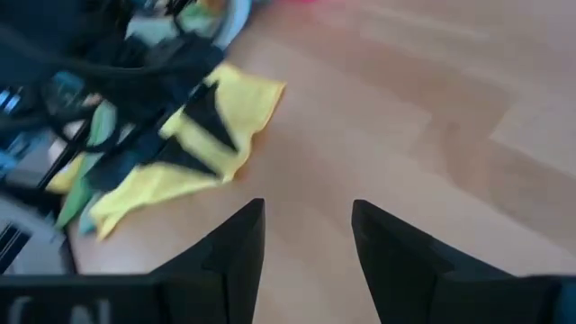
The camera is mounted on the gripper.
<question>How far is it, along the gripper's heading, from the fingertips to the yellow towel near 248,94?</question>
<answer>Only counting the approach direction, the yellow towel near 248,94 is forward of the fingertip plane by 318 millimetres.</answer>
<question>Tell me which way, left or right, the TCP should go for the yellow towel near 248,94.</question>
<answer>The yellow towel near 248,94 lies to the gripper's left.</answer>
